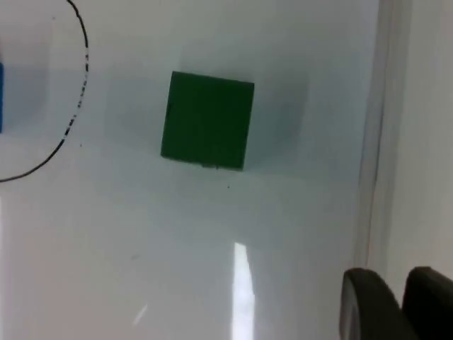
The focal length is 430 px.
gripper opening for the green cube seen at x=208, y=120 ... 0.048 m
measured distance the circle seen at x=85, y=56 to the green cube seen at x=208, y=120 ... 0.118 m
